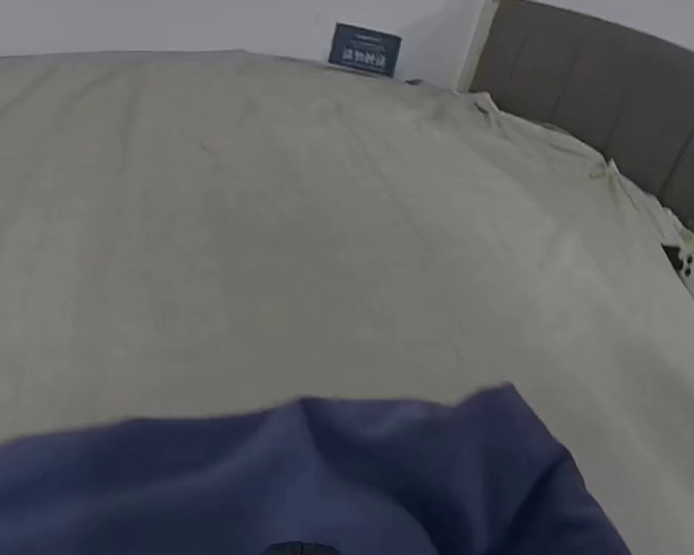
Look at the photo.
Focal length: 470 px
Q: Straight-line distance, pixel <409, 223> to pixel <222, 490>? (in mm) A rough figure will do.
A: 285
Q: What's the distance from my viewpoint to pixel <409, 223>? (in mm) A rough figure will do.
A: 391
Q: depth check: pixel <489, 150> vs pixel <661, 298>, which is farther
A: pixel <489, 150>
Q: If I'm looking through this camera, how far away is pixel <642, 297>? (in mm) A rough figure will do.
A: 417
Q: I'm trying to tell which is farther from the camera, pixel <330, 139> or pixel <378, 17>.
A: pixel <378, 17>
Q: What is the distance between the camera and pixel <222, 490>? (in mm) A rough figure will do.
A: 152
